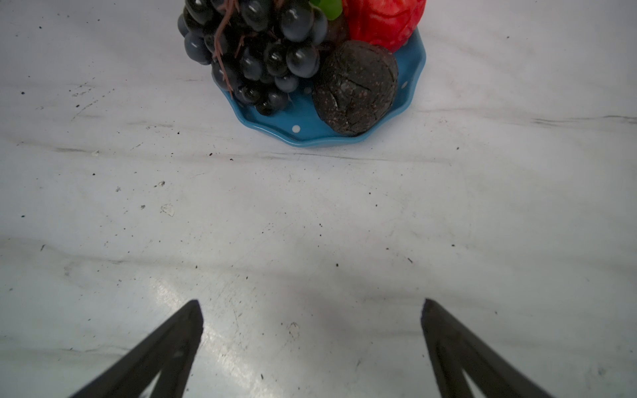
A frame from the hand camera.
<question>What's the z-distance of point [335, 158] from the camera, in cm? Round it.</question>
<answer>20</answer>
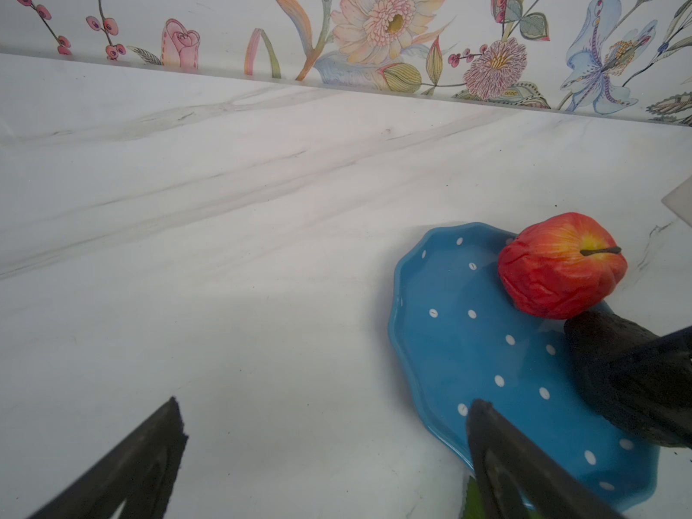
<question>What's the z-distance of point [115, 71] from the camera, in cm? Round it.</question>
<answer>32</answer>
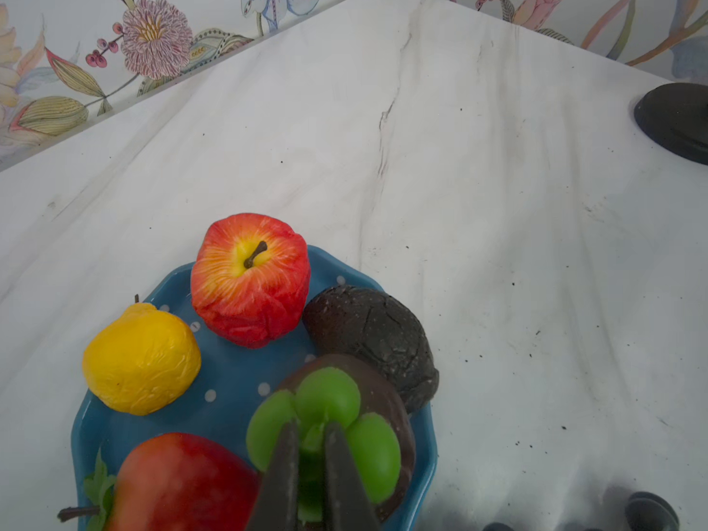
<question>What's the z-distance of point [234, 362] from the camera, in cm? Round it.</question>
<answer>20</answer>
